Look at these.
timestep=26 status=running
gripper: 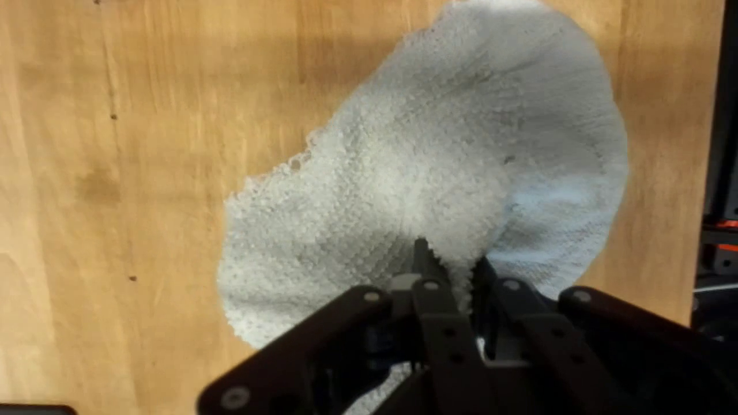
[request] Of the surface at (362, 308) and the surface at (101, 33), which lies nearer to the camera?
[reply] the surface at (362, 308)
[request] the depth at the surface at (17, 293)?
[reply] ~37.0 cm
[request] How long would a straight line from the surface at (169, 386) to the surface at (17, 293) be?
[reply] ~15.6 cm
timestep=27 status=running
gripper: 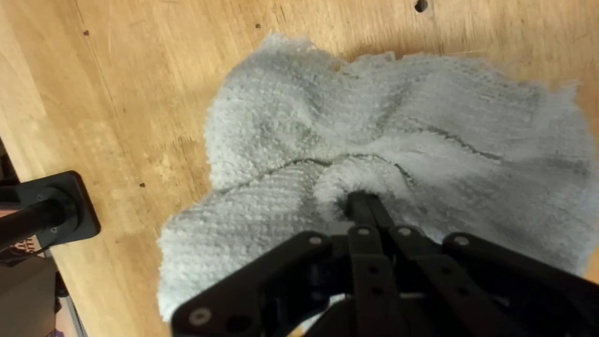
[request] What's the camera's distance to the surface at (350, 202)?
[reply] ~15.8 cm
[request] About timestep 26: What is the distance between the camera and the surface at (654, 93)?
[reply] ~30.1 cm
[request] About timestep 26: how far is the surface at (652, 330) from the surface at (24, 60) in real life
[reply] ~44.2 cm
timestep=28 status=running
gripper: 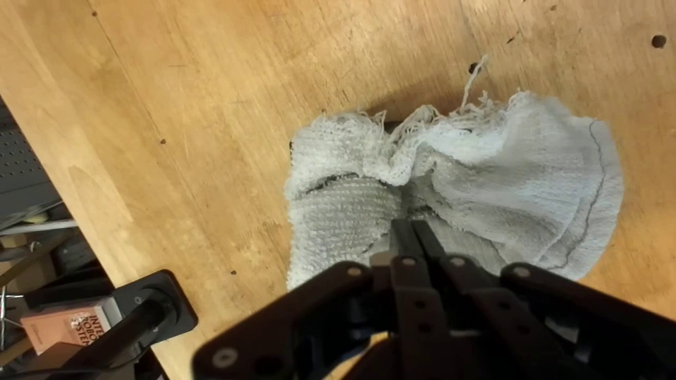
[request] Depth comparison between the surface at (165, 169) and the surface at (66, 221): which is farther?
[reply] the surface at (66, 221)
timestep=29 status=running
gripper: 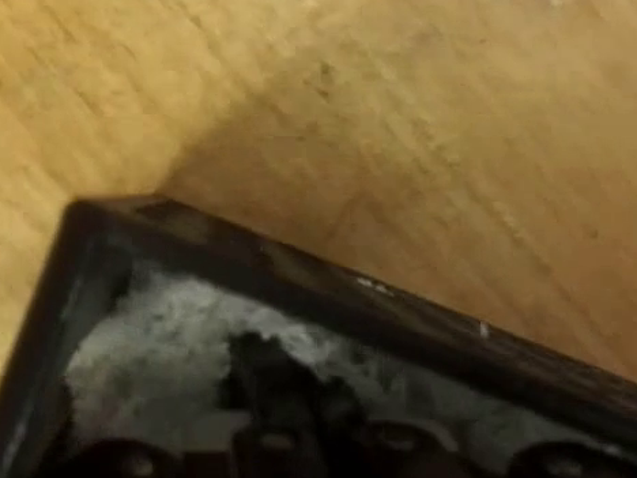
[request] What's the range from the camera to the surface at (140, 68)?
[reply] ~23.9 cm
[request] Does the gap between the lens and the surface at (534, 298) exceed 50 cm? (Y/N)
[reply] N
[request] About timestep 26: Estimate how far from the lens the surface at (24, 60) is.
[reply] ~33.7 cm
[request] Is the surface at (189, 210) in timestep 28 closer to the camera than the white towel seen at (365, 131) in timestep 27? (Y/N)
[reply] N
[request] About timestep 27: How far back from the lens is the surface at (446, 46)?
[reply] ~27.3 cm
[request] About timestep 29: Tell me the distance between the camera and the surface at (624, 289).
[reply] ~25.2 cm
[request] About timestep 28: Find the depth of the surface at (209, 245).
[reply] ~41.5 cm
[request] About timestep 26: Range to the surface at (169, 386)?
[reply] ~37.3 cm
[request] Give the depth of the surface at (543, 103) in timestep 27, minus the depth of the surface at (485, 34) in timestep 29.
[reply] -9.5 cm
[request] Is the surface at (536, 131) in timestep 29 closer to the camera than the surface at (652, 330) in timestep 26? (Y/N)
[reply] N
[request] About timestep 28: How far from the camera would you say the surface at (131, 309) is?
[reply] ~44.1 cm
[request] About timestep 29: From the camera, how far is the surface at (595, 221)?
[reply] ~25.1 cm
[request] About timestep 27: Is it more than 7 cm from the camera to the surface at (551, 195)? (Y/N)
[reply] Y
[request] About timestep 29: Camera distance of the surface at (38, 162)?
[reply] ~23.8 cm
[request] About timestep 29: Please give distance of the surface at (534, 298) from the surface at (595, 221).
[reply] ~2.2 cm
